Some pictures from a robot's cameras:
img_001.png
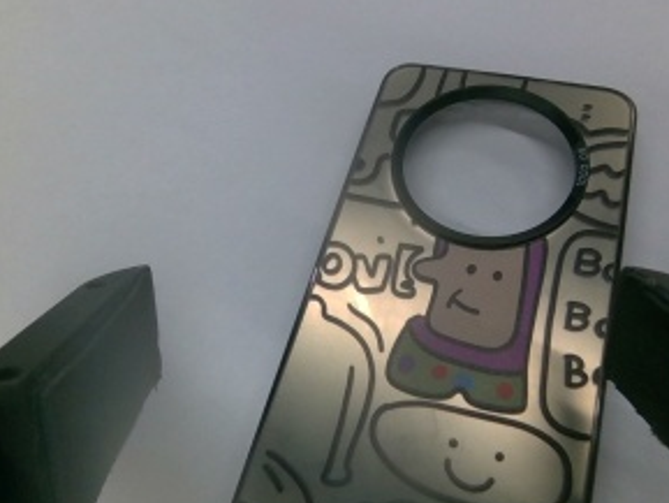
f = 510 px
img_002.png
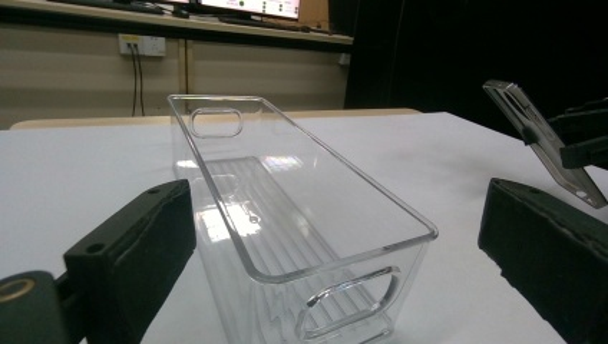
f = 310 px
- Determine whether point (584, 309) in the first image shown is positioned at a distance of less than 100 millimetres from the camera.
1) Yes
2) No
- 2
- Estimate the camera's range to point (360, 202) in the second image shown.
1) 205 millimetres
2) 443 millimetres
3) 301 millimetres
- 1
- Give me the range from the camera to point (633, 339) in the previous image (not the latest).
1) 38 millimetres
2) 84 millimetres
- 2
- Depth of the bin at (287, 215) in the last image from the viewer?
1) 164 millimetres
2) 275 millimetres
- 2
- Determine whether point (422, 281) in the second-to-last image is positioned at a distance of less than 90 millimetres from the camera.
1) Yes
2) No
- 2
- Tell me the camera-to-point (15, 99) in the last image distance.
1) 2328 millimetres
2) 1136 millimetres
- 2
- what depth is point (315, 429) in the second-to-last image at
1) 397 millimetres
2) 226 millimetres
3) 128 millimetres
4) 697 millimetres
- 3
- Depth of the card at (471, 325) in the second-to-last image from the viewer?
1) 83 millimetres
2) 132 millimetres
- 2
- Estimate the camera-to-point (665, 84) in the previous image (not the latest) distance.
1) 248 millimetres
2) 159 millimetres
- 2
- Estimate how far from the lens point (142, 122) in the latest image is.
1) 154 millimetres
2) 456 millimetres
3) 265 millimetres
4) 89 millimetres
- 2
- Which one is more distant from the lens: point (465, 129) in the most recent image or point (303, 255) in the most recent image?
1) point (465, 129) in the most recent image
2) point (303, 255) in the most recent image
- 1
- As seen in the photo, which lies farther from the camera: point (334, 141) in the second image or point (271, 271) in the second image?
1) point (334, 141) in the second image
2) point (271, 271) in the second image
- 1
